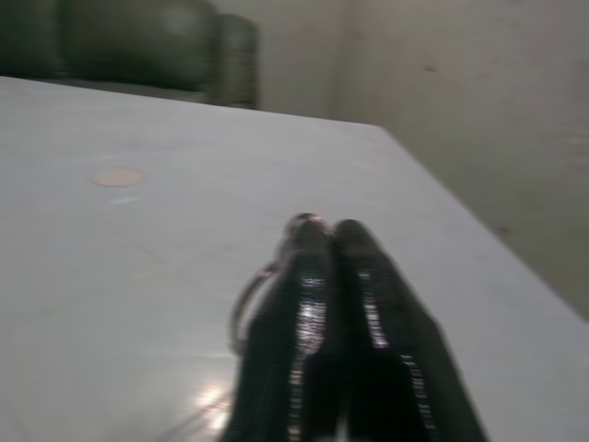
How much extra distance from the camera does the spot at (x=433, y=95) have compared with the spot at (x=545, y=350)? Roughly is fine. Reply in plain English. Around 56 cm deeper.
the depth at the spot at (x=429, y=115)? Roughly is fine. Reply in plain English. 81 cm, roughly.
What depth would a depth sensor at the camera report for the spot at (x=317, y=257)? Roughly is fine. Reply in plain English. About 7 cm from the camera.
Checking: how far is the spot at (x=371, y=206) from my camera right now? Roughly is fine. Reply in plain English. 40 cm or so.
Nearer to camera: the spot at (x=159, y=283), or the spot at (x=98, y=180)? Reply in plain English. The closer one is the spot at (x=159, y=283).
